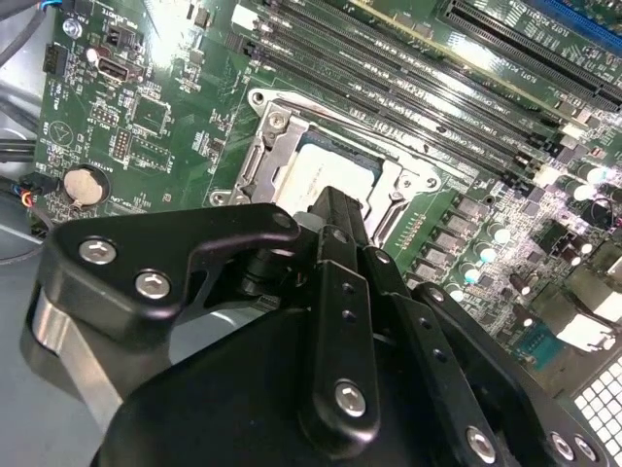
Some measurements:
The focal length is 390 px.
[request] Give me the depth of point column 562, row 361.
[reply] 21.6 centimeters
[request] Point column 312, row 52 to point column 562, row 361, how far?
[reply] 21.5 centimeters
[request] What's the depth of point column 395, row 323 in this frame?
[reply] 9.6 centimeters
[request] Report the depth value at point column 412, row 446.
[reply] 6.7 centimeters
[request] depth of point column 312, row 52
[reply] 17.1 centimeters
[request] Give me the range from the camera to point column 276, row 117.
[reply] 18.1 centimeters
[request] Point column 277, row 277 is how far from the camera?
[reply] 11.1 centimeters
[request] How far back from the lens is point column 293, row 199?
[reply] 19.5 centimeters
